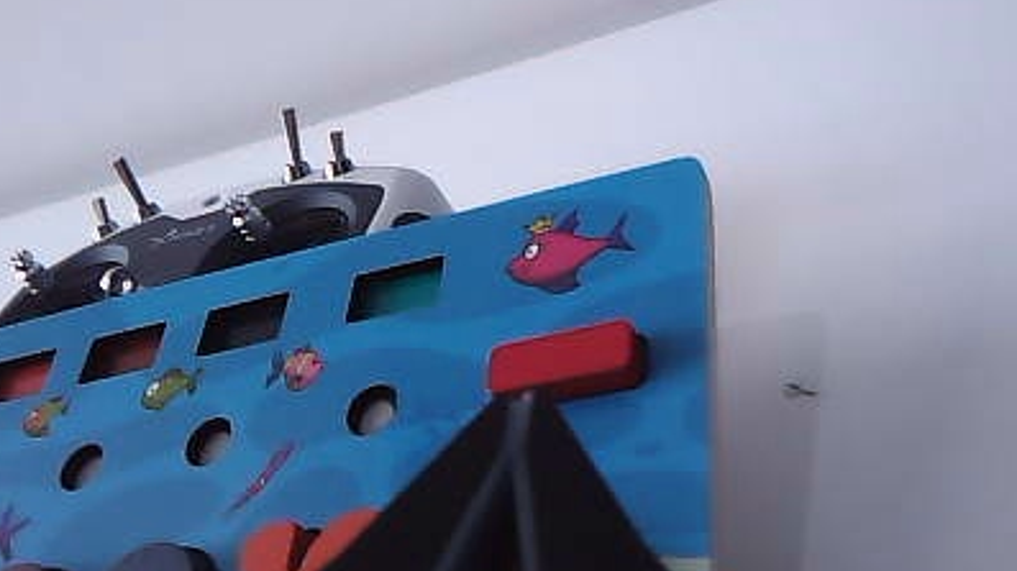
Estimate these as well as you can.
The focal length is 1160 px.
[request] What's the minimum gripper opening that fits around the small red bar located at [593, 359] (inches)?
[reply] Around 0.5 inches, I'd say.
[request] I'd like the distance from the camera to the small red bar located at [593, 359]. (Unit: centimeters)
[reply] That's 23.8 centimeters.
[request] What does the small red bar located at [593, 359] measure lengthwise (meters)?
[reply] 0.034 meters.
